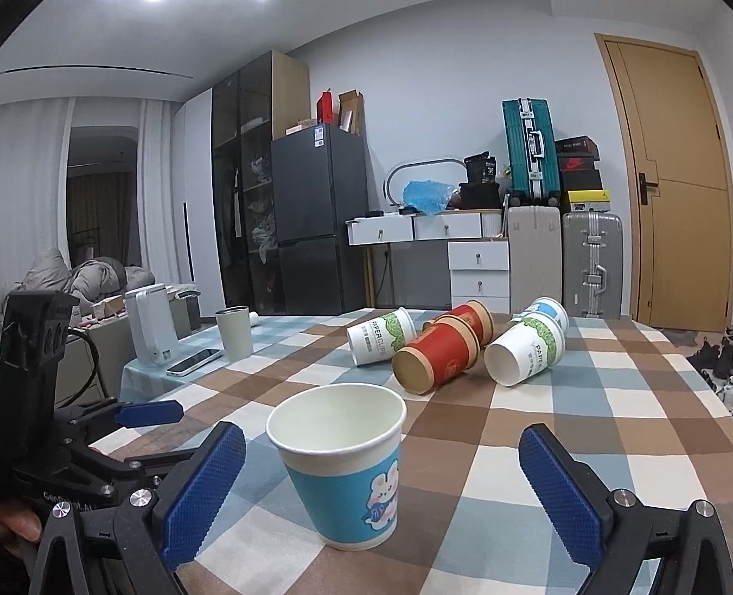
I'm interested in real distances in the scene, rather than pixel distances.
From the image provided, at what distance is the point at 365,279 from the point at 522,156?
1392mm

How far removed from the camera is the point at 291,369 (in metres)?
0.464

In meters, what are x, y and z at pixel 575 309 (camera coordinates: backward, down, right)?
(-1.548, 0.039, 1.124)

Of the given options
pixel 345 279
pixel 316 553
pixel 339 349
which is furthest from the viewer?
pixel 345 279

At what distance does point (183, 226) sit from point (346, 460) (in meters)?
3.454

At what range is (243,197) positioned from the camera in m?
2.611

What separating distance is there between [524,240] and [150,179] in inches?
131.25

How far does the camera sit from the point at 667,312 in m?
1.620

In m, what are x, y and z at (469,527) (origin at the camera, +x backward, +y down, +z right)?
(-0.158, 0.137, 0.061)

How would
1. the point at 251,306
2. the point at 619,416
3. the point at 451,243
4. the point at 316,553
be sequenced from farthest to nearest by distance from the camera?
1. the point at 251,306
2. the point at 451,243
3. the point at 619,416
4. the point at 316,553

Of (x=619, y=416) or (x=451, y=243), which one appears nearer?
(x=619, y=416)

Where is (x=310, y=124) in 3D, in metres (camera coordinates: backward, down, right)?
(-2.281, -1.333, -0.433)

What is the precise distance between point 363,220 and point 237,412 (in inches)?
71.88

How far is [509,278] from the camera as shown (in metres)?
1.728

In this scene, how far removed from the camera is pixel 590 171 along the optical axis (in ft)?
4.926

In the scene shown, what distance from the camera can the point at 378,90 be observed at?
2.317 metres

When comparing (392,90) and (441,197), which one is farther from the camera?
(392,90)

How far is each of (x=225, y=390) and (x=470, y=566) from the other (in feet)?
1.205

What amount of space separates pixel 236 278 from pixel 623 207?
3144 millimetres

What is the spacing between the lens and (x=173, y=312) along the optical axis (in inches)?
44.14

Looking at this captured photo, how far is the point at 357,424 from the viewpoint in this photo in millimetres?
185

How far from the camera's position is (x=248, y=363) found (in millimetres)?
500

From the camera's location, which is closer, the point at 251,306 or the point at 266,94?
the point at 266,94
